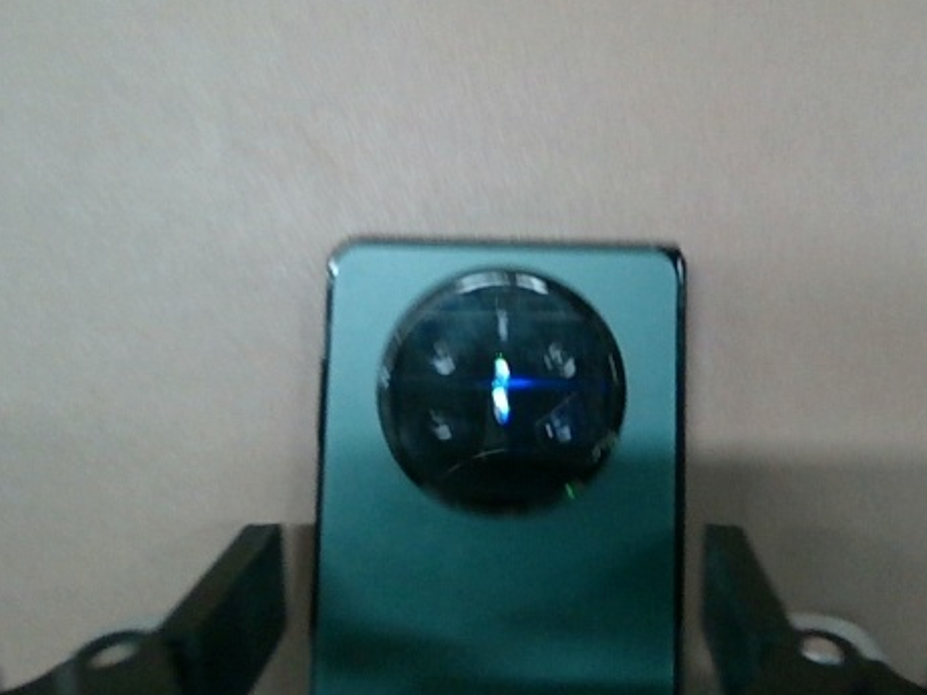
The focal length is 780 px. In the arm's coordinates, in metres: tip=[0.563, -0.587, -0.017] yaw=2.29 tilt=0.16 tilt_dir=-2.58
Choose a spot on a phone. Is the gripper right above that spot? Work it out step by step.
Phone: at (498, 567)
Going straight down, the gripper lands at: (493, 549)
Error right in the picture ≈ 0.002 m
Error up in the picture ≈ 0.006 m (measured in the arm's xy plane; from this camera angle, the point appears below the landing spot)
Picture right, in the arm's axes = (cos(yaw), sin(yaw)) = (cos(2.29), sin(2.29)) = (-0.659, 0.752)
Picture up, in the arm's axes = (-sin(yaw), cos(yaw)) = (-0.752, -0.659)
Move = error right × picture right + error up × picture up = 0.002 × (-0.659, 0.752) + 0.006 × (-0.752, -0.659) = (-0.006, -0.002) m
Target = tip + move = (0.563, -0.587) + (-0.006, -0.002) = (0.557, -0.589) m
Distance to move = √((-0.006)² + (-0.002)²) = 0.006 m
Lined up (within 0.02 m)? 0.006 < 0.02, so yes
